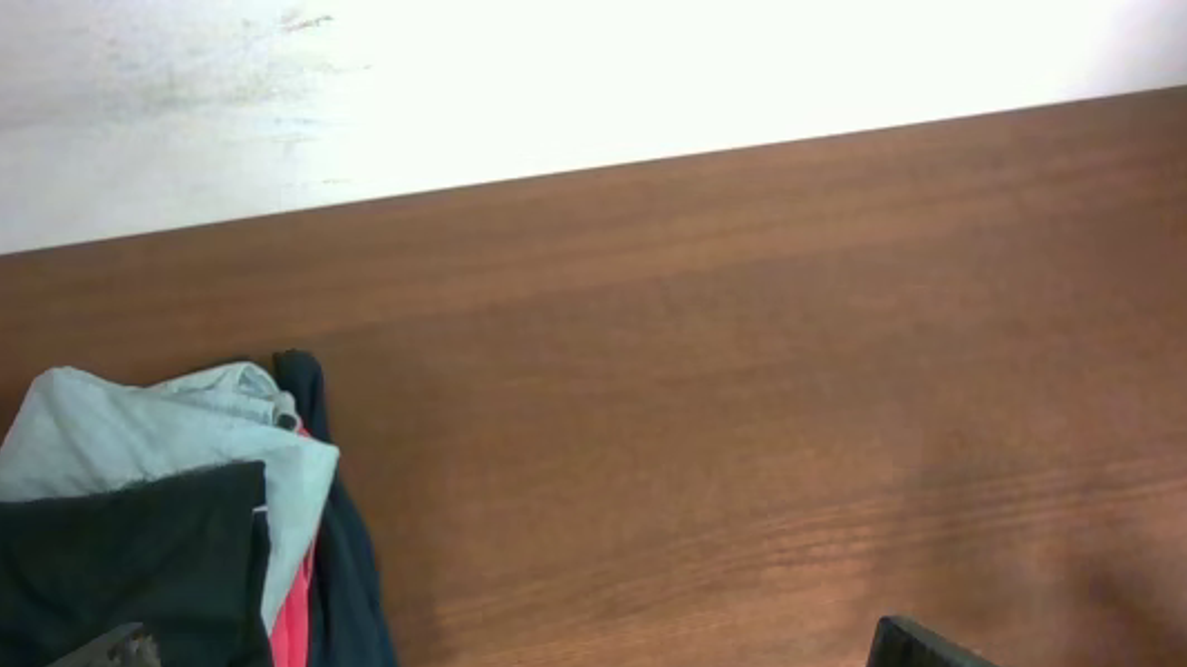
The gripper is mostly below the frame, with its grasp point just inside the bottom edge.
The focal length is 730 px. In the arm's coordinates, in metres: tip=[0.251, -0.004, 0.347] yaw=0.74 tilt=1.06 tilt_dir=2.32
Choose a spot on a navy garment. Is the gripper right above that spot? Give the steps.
Navy garment: pixel (351, 625)
Spot straight below the gripper: below the image
Gap right in the image ≈ -0.096 m
Gap up in the image ≈ 0.098 m
Image right, in the arm's axes = (cos(yaw), sin(yaw)) = (cos(0.74), sin(0.74)) = (0.738, 0.674)
Image up, in the arm's axes = (-sin(yaw), cos(yaw)) = (-0.674, 0.738)
Move = gap right × image right + gap up × image up = -0.096 × (0.738, 0.674) + 0.098 × (-0.674, 0.738) = (-0.137, 0.008) m
Target = tip + move = (0.251, -0.004) + (-0.137, 0.008) = (0.114, 0.004) m
Length of the move = √((-0.137)² + 0.008²) = 0.137 m
Lined up (within 0.02 m)? 0.137 ≥ 0.02, so no
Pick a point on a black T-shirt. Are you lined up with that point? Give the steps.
Black T-shirt: pixel (50, 592)
Spot straight below the gripper: below the image
Gap right in the image ≈ -0.212 m
Gap up in the image ≈ 0.084 m
Image right, in the arm's axes = (cos(yaw), sin(yaw)) = (cos(0.74), sin(0.74)) = (0.738, 0.674)
Image up, in the arm's axes = (-sin(yaw), cos(yaw)) = (-0.674, 0.738)
Move = gap right × image right + gap up × image up = -0.212 × (0.738, 0.674) + 0.084 × (-0.674, 0.738) = (-0.213, -0.081) m
Target = tip + move = (0.251, -0.004) + (-0.213, -0.081) = (0.038, -0.085) m
Length of the move = √((-0.213)² + (-0.081)²) = 0.228 m
Lined up (within 0.02 m)? 0.228 ≥ 0.02, so no
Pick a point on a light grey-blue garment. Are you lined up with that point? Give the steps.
Light grey-blue garment: pixel (139, 436)
Spot straight below the gripper: below the image
Gap right in the image ≈ -0.202 m
Gap up in the image ≈ 0.172 m
Image right, in the arm's axes = (cos(yaw), sin(yaw)) = (cos(0.74), sin(0.74)) = (0.738, 0.674)
Image up, in the arm's axes = (-sin(yaw), cos(yaw)) = (-0.674, 0.738)
Move = gap right × image right + gap up × image up = -0.202 × (0.738, 0.674) + 0.172 × (-0.674, 0.738) = (-0.265, -0.009) m
Target = tip + move = (0.251, -0.004) + (-0.265, -0.009) = (-0.014, -0.013) m
Length of the move = √((-0.265)² + (-0.009)²) = 0.265 m
Lined up (within 0.02 m)? 0.265 ≥ 0.02, so no
